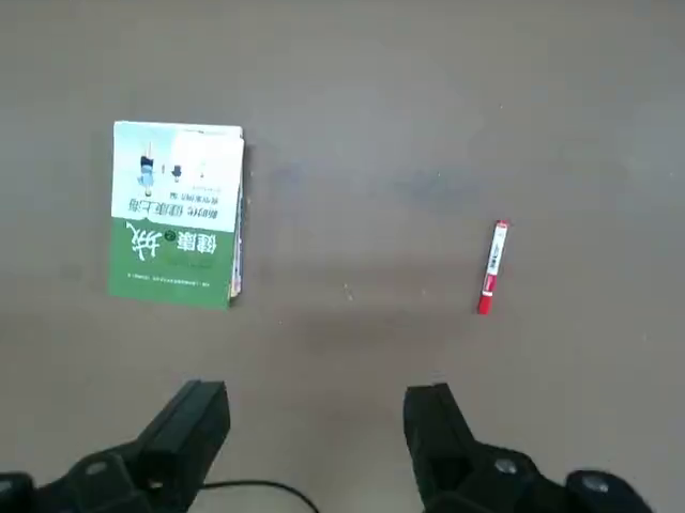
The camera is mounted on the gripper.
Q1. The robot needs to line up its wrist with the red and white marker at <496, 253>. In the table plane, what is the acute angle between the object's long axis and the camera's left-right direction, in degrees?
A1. 81°

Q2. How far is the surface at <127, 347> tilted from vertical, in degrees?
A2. 90°

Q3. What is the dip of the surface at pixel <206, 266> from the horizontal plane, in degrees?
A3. 3°

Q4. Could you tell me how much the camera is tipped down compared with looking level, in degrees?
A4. 82°

